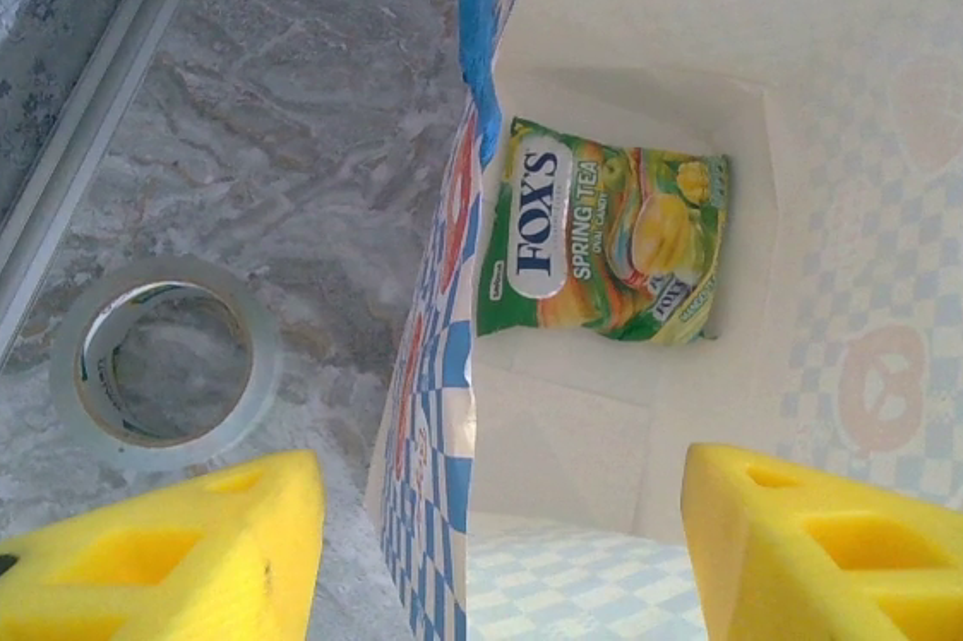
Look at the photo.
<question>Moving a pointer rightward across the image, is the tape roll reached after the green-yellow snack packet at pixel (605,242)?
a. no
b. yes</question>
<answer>a</answer>
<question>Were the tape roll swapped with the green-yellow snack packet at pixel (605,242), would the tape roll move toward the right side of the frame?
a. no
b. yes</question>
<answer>b</answer>
